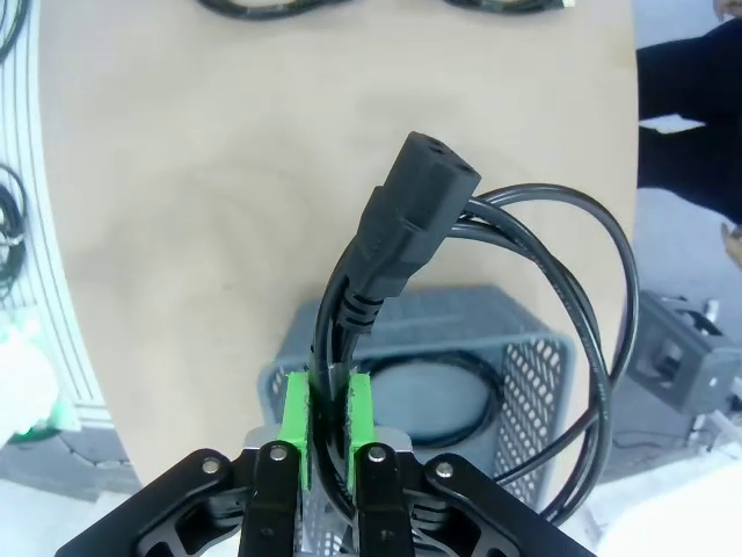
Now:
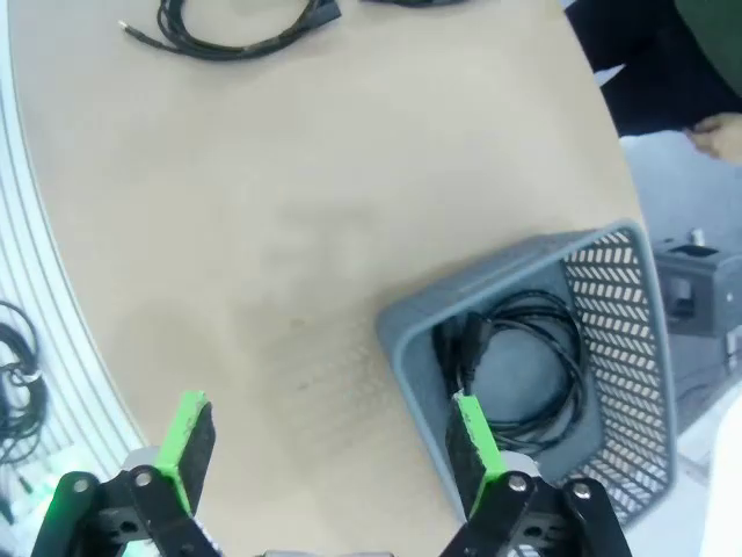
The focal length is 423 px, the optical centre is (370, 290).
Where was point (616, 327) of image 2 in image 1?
[525, 408]
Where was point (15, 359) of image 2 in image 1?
[4, 220]
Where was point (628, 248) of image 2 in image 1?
[557, 356]
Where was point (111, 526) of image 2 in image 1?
on the gripper
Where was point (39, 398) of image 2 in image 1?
[17, 258]
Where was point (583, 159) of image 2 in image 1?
[580, 226]
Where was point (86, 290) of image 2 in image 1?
[61, 198]
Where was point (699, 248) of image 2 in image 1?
[706, 322]
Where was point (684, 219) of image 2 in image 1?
[705, 287]
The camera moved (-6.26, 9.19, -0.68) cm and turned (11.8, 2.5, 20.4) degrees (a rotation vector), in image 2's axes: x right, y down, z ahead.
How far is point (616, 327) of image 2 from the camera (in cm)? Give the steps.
Match in image 1: (525, 408)
Lens distortion: too large to triangulate
Estimated depth ≈ 35.5 cm
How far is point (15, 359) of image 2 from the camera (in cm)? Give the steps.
Match in image 1: (4, 220)
Lens distortion: too large to triangulate
Estimated depth ≈ 44.2 cm
